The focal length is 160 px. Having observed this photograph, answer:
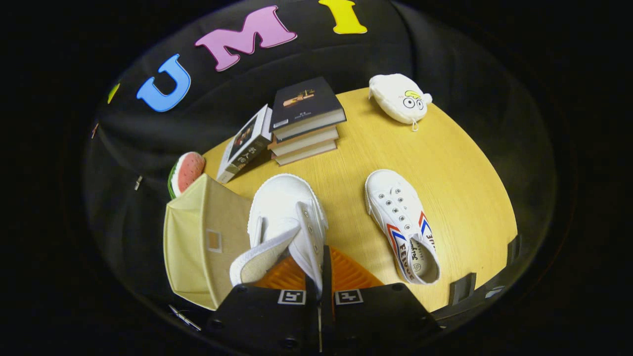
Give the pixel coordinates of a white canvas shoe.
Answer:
(284, 213)

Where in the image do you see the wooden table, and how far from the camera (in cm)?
[460,178], 26.3 cm

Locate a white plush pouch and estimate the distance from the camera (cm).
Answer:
[400,99], 31.0 cm

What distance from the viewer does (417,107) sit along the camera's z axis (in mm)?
306

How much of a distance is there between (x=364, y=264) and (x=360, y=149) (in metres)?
0.294

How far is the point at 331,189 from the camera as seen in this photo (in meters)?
0.352

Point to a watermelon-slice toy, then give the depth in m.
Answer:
(185,173), 0.476 m

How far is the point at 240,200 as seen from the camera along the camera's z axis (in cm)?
31.4

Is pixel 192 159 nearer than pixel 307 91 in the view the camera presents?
No

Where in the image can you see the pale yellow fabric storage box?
[205, 242]

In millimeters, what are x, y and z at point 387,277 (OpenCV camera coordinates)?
(121, 194, 232)

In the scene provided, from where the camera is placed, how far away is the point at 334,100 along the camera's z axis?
1.047 ft

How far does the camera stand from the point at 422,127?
0.351 meters

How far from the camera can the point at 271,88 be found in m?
0.560

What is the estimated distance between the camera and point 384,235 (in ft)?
0.896

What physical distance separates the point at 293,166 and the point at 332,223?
7.90 inches

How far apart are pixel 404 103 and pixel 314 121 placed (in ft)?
0.753

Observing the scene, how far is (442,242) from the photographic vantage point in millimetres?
226

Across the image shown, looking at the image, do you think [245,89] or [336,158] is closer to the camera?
[336,158]

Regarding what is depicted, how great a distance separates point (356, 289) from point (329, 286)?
18mm

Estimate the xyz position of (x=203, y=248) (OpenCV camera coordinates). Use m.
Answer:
(-0.162, 0.101, 0.163)

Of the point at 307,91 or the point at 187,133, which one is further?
the point at 187,133
